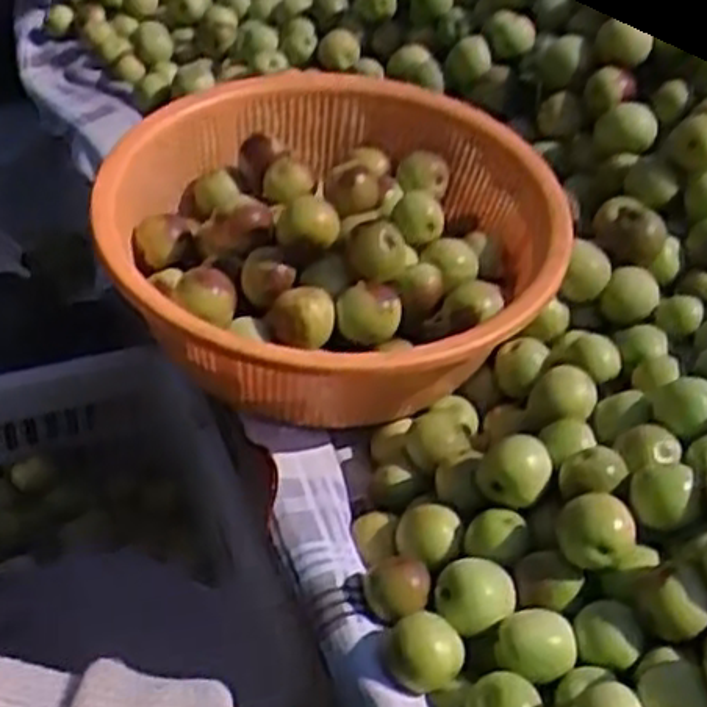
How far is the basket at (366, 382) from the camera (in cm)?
63.8
